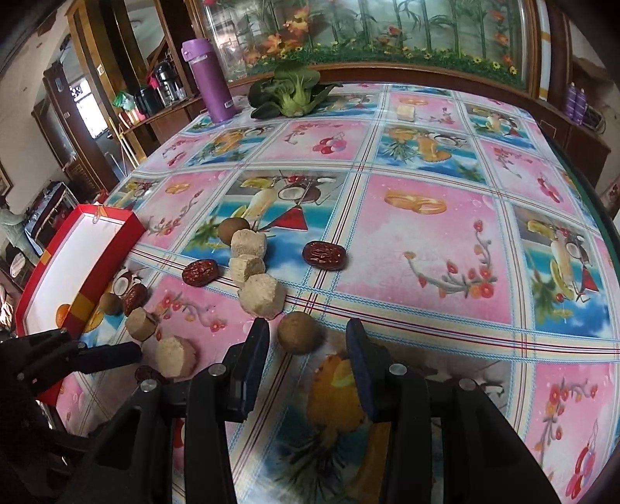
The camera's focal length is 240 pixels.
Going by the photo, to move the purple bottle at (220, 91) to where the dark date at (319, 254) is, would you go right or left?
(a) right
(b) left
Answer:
a
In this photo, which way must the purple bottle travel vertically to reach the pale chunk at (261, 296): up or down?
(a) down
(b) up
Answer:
a
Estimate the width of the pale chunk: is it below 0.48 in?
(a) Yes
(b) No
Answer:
b
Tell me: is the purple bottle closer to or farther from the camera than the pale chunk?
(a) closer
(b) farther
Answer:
b
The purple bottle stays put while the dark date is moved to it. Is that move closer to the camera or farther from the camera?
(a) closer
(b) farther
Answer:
b
